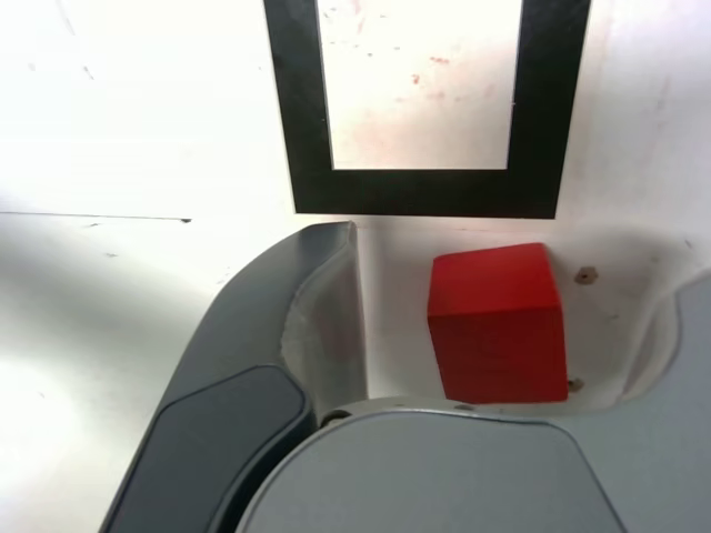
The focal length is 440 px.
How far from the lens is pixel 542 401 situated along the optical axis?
0.147m

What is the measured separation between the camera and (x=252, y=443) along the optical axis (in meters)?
0.063

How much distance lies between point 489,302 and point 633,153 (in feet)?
0.217

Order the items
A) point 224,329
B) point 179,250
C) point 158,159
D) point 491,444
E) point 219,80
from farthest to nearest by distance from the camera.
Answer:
point 179,250
point 158,159
point 219,80
point 224,329
point 491,444

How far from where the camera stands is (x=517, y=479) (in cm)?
5.2

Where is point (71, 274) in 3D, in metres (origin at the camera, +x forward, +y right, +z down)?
(0.227, -0.148, 0.004)

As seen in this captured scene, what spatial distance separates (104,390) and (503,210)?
0.264 metres

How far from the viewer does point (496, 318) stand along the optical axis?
13.5cm

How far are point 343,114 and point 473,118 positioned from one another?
4.4 centimetres

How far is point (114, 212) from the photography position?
0.652 ft

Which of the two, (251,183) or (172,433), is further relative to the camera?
(251,183)

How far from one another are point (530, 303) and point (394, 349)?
0.081 m

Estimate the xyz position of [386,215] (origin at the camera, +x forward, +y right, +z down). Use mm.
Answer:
(168, 13, -20)

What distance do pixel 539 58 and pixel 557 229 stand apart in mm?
58

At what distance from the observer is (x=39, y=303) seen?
0.808 ft

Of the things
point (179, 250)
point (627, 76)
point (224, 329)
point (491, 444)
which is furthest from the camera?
point (179, 250)

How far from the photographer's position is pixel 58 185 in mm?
199

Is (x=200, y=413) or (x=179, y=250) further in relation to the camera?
(x=179, y=250)

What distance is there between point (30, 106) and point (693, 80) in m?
0.240

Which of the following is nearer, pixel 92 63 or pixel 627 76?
pixel 627 76

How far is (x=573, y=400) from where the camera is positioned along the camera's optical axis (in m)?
0.191

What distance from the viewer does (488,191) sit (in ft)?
0.505

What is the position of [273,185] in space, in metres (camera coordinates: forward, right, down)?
(0.173, -0.031, -0.032)
